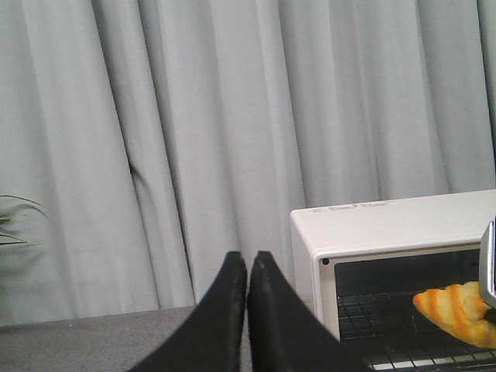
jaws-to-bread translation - 23.0 centimetres to the right / 21.5 centimetres down / 23.7 centimetres forward
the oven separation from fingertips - 36.5 centimetres
